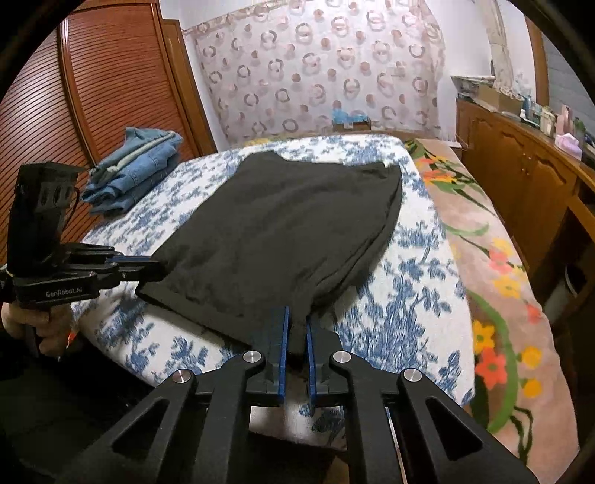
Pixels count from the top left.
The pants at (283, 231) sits 18.3cm from the camera.
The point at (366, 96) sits 158.1cm from the camera.
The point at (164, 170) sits 47.3cm from the camera.
